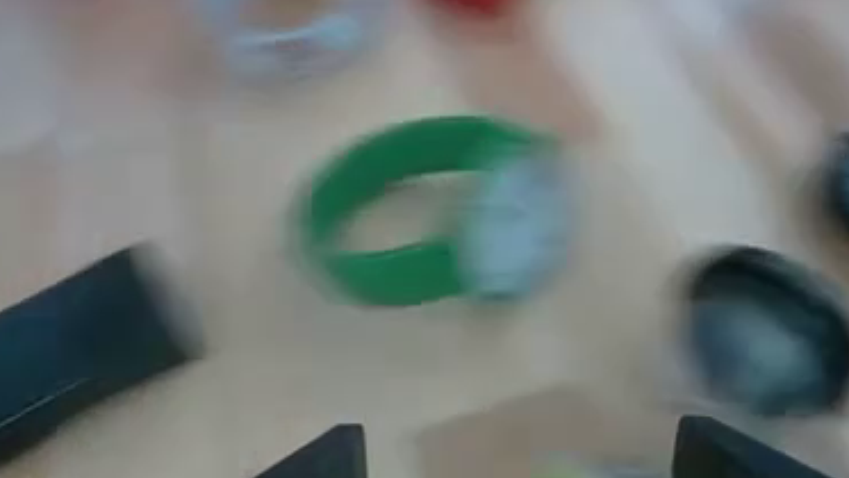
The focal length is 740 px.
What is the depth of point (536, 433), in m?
0.181
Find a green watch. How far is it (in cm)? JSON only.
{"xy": [495, 256], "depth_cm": 18.1}
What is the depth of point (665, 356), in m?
0.190
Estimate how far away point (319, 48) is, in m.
0.247
